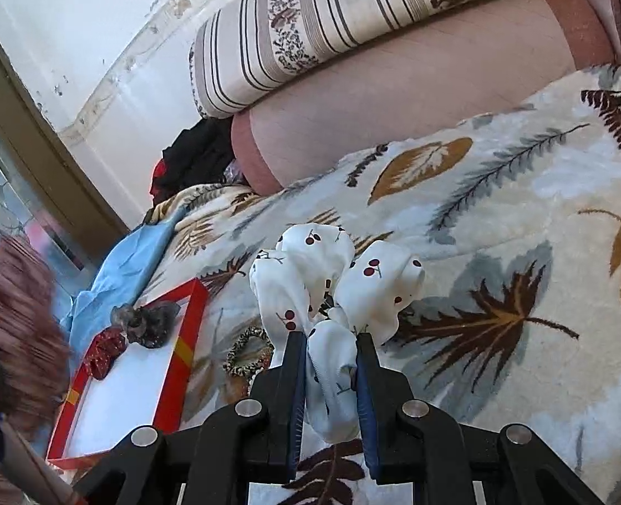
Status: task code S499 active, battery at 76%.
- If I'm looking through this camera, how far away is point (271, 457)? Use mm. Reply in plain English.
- 67 millimetres.
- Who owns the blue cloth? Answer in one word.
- Unknown
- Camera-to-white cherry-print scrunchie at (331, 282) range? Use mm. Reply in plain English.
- Approximately 138 millimetres.
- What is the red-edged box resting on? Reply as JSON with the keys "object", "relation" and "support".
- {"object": "red-edged box", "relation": "on", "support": "leaf-patterned blanket"}
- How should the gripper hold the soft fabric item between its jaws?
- Gently, without pulling or snagging it.
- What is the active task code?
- The task code is S499.
